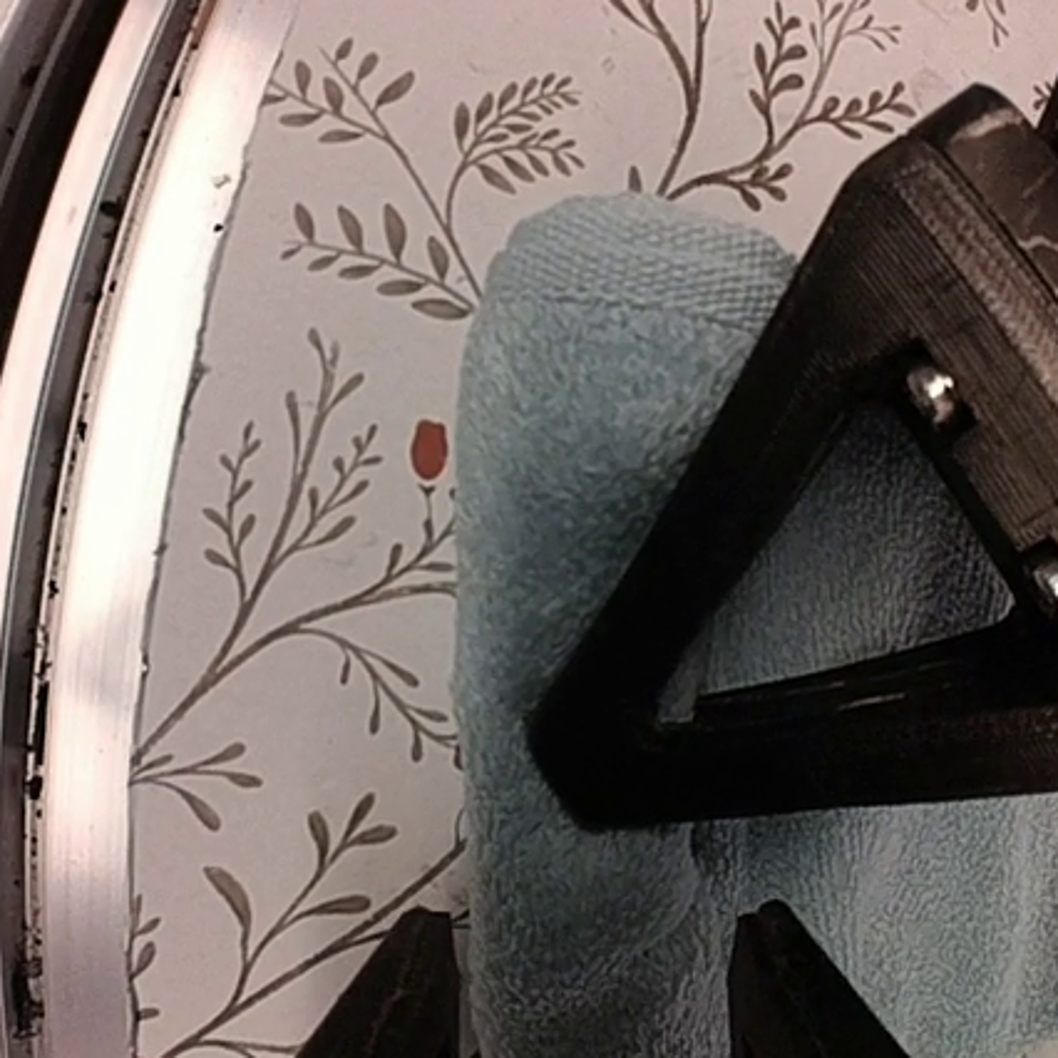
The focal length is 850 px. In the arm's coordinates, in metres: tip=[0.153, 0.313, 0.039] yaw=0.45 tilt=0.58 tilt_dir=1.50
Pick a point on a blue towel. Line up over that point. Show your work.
Blue towel: pixel (989, 922)
Spot straight below the gripper: (570, 911)
Error right in the image ≈ 0.082 m
Error up in the image ≈ -0.024 m
Image right, in the arm's axes = (cos(yaw), sin(yaw)) = (cos(0.45), sin(0.45)) = (0.900, 0.435)
Image up, in the arm's axes = (-sin(yaw), cos(yaw)) = (-0.435, 0.900)
Move = error right * image right + error up * image up = 0.082 * (0.900, 0.435) + (-0.024) * (-0.435, 0.900) = (0.084, 0.014) m
Target = tip + move = (0.153, 0.313) + (0.084, 0.014) = (0.237, 0.327) m
Distance to move = sqrt(0.084^2 + 0.014^2) = 0.085 m
Already lined up (within 0.02 m)? 0.085 >= 0.02, so no
